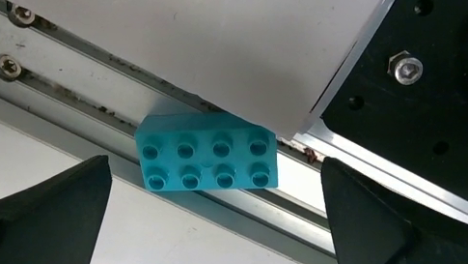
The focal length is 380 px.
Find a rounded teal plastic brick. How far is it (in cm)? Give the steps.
Location: (189, 151)
Endpoints: (139, 153), (276, 149)
Size in pixels = √((276 - 139)² + (153 - 149)²) = 137 px
Physical size ≈ 6.1 cm
Distance = focal length × physical size / size in pixels = 380 × 6.1 / 137 = 16.9 cm
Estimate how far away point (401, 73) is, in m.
0.141
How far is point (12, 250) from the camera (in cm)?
8.5
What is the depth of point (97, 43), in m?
0.146
